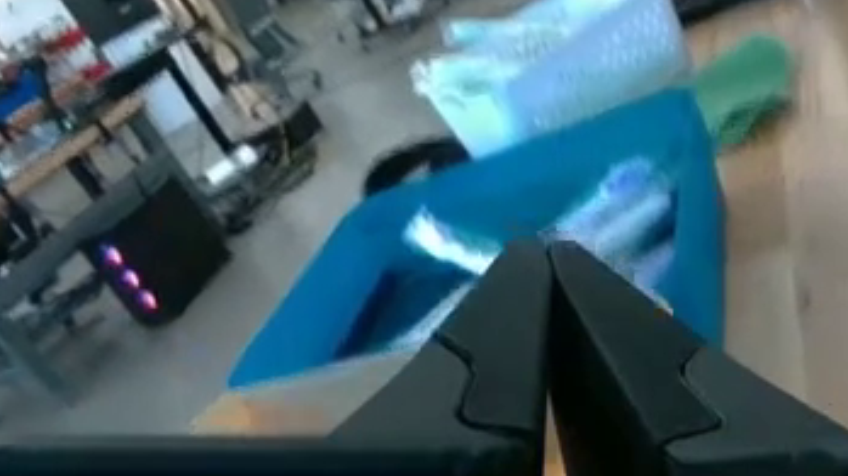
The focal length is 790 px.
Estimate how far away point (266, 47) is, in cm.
538.6
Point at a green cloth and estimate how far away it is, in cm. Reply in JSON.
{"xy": [739, 83], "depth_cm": 55.0}
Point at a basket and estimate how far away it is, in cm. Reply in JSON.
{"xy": [557, 61], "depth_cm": 57.5}
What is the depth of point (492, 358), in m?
0.070
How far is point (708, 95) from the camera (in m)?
0.556
